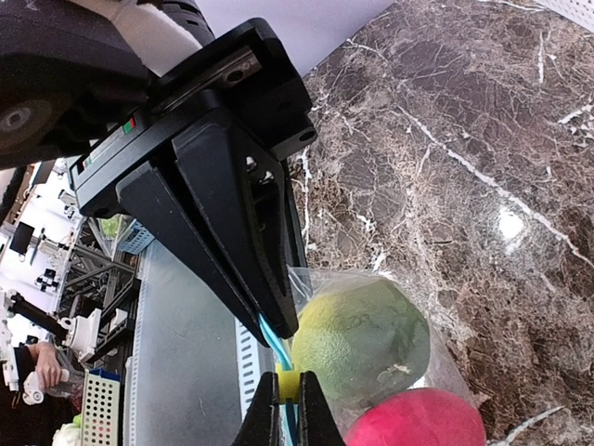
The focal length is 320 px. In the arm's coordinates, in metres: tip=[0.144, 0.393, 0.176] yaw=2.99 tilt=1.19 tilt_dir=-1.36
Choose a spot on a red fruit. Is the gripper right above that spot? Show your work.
Red fruit: at (419, 417)
Spot straight below the gripper: (376, 390)
Gap right in the image ≈ 0.017 m
Gap up in the image ≈ -0.016 m
Image right, in the arm's axes = (cos(yaw), sin(yaw)) = (cos(2.99), sin(2.99)) = (-0.989, 0.151)
Image up, in the arm's axes = (-sin(yaw), cos(yaw)) = (-0.151, -0.989)
Move = gap right * image right + gap up * image up = 0.017 * (-0.989, 0.151) + (-0.016) * (-0.151, -0.989) = (-0.014, 0.018) m
New position = tip + move = (0.144, 0.393) + (-0.014, 0.018) = (0.130, 0.411) m
Length of the move = sqrt((-0.014)^2 + 0.018^2) = 0.023 m
Lined up (within 0.02 m)? 0.023 >= 0.02, so no
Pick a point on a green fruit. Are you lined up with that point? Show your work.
Green fruit: at (362, 336)
Spot straight below the gripper: (376, 390)
Gap right in the image ≈ 0.003 m
Gap up in the image ≈ 0.024 m
Image right, in the arm's axes = (cos(yaw), sin(yaw)) = (cos(2.99), sin(2.99)) = (-0.989, 0.151)
Image up, in the arm's axes = (-sin(yaw), cos(yaw)) = (-0.151, -0.989)
Move = gap right * image right + gap up * image up = 0.003 * (-0.989, 0.151) + 0.024 * (-0.151, -0.989) = (-0.007, -0.023) m
New position = tip + move = (0.144, 0.393) + (-0.007, -0.023) = (0.137, 0.370) m
Length of the move = sqrt((-0.007)^2 + (-0.023)^2) = 0.024 m
Lined up (within 0.02 m)? 0.024 >= 0.02, so no
